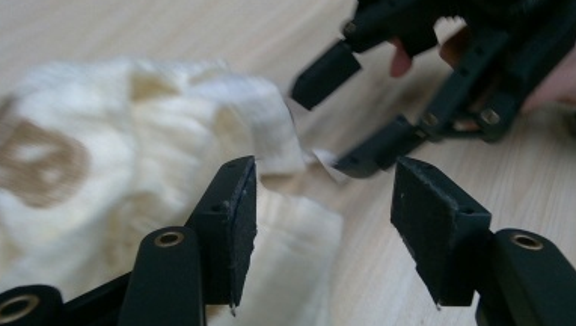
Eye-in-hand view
**What's the depth of the point at [545, 14] in this frame? I need it in m. Leave out the unit.**
0.129

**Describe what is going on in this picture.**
A cream-coloured cloth with a brown design lies crumpled on a pale, wood-grained surface. Two black grippers are in view: one reaching in from the bottom with its jaws open, and another at the upper right near the edge of the cloth. Part of a person's hand can be seen behind the upper gripper.

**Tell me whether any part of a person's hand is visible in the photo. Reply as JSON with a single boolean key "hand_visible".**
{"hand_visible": true}

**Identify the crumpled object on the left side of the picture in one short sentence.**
It is a cream-coloured cloth with a brown design on it.

**depth of the point at [573, 30]
I need it in m. Leave out the unit.**
0.123

**I'm checking: the cloth at [128, 154] further than 0.067 metres from the camera? Return a boolean.**
True

**Say the depth of the point at [474, 47]. I need it in m. Leave out the unit.**
0.134

